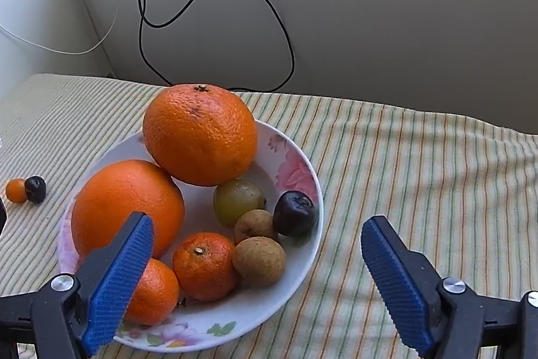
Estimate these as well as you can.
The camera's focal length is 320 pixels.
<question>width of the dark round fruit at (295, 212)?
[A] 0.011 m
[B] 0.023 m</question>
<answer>[B] 0.023 m</answer>
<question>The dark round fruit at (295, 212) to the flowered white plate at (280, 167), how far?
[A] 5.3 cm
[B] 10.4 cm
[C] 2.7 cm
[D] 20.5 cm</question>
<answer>[A] 5.3 cm</answer>
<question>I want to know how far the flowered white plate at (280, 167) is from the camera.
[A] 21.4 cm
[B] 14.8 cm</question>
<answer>[A] 21.4 cm</answer>
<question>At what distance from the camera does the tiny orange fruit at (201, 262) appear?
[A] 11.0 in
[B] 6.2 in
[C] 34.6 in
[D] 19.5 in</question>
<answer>[B] 6.2 in</answer>
